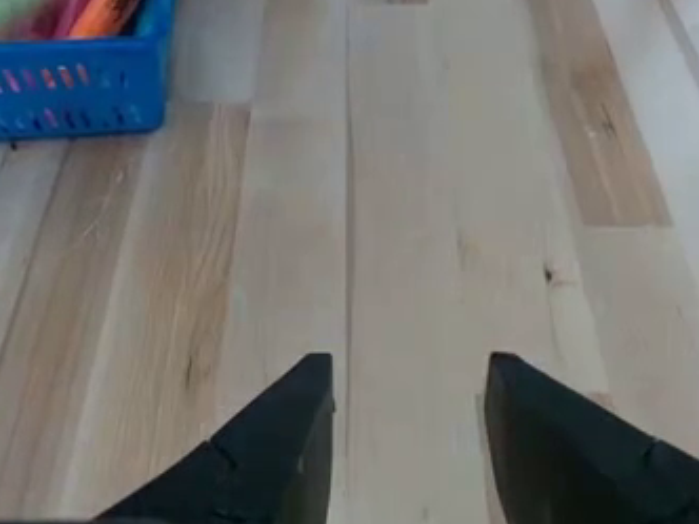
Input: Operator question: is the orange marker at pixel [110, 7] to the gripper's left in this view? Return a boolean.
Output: True
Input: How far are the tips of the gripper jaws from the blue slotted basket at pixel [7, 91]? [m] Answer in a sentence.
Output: The blue slotted basket at pixel [7, 91] lies roughly 0.233m from the fingertips.
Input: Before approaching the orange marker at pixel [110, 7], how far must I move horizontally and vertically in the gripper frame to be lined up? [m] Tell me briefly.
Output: You'd move 0.117m left and 0.062m up.
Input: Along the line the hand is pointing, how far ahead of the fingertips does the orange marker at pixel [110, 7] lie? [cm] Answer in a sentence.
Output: Along the gripper's pointing direction, the orange marker at pixel [110, 7] lies ahead of the fingertips by 22.2cm.
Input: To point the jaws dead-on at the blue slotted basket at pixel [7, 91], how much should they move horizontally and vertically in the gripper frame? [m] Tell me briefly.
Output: Shift 0.147m left and 0.030m up.
